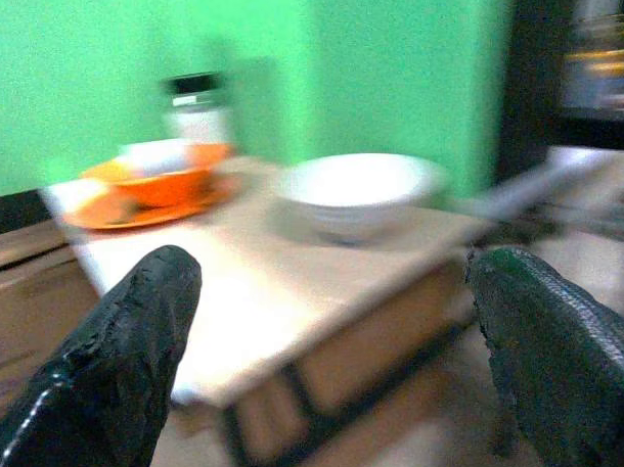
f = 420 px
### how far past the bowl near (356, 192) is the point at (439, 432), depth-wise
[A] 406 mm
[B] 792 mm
[A]

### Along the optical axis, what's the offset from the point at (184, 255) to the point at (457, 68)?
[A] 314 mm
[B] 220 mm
[A]

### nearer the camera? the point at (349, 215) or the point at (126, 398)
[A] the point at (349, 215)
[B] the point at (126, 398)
[B]

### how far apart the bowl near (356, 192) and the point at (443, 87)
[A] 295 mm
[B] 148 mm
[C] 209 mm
[B]

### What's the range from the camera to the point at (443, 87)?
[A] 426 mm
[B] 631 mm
[A]

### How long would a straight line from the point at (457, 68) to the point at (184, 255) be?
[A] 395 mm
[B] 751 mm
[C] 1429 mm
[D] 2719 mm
[A]

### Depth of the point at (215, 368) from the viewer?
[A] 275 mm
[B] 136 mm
[A]

